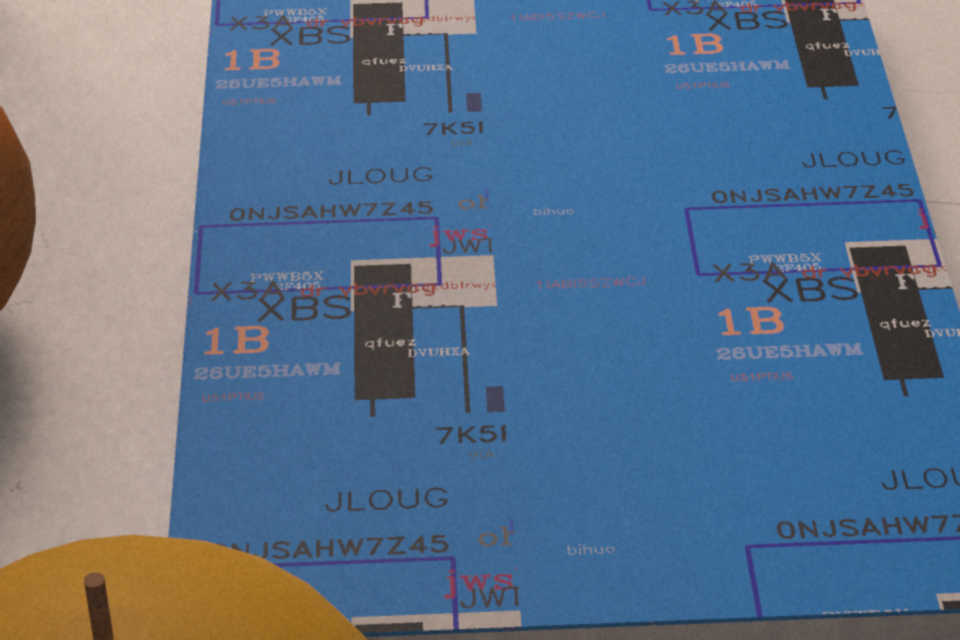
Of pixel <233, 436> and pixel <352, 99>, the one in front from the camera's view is pixel <233, 436>.
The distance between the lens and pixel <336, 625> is 320 millimeters.
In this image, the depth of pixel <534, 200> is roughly 472 millimeters.
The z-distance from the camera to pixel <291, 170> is 480 millimeters.
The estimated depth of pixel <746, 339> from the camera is 438 millimeters.
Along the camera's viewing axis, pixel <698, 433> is 419 millimeters out.
